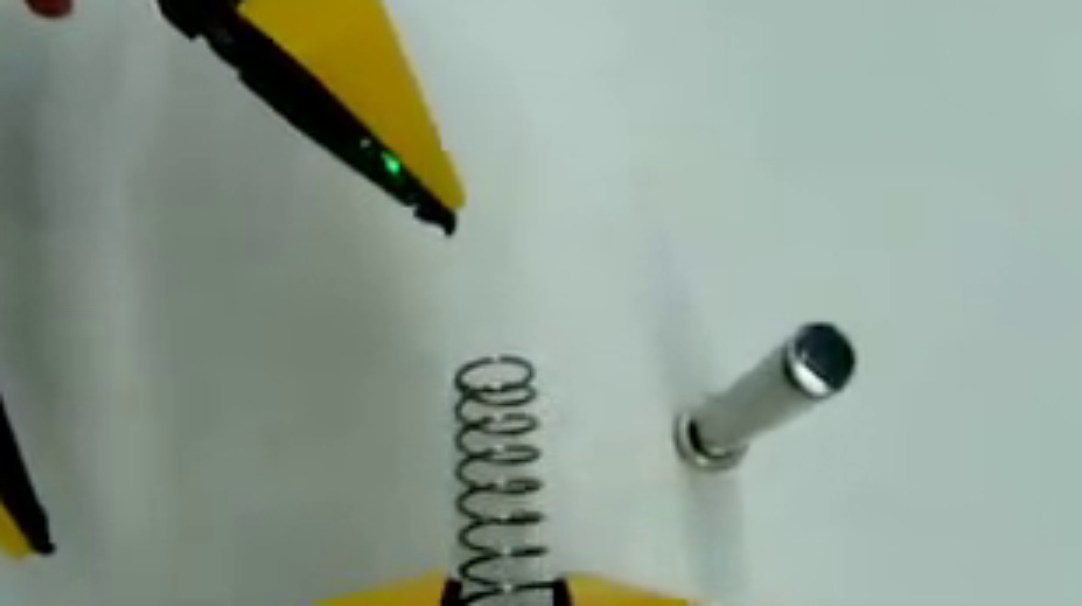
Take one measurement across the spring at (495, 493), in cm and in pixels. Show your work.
Real size ~ 1.7 cm
Edges: (455, 496), (539, 491)
Apparent size = sqrt((539 - 455)**2 + (496 - 491)**2) = 84 px
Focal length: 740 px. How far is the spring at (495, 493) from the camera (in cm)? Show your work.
Depth = focal length * real size / apparent size = 740 * 1.7 / 84 = 15.0 cm
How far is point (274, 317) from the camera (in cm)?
16.2
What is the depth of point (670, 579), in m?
0.139
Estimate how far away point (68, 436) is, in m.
0.145
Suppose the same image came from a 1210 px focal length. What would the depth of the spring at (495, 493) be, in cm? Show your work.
Depth = focal length * real size / apparent size = 1210 * 1.7 / 84 = 24.5 cm
